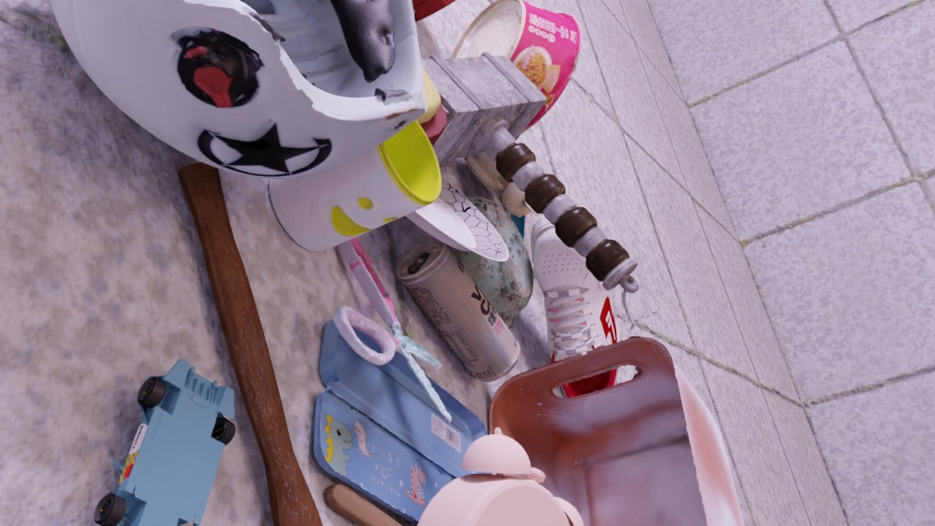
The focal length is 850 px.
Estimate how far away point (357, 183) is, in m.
0.609
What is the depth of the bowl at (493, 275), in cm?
90.1
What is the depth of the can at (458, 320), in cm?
77.0
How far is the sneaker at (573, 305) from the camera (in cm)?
91.8
